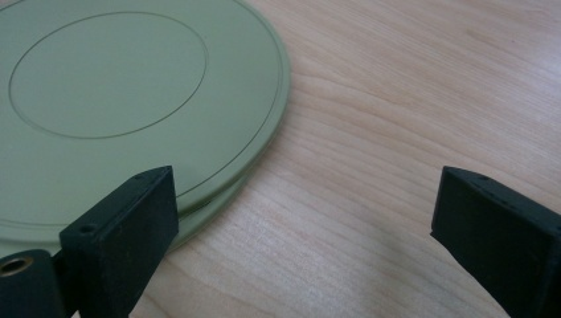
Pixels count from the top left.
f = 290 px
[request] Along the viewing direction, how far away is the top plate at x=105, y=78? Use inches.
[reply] 4.6 inches
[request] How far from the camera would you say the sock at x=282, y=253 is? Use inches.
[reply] not in the image
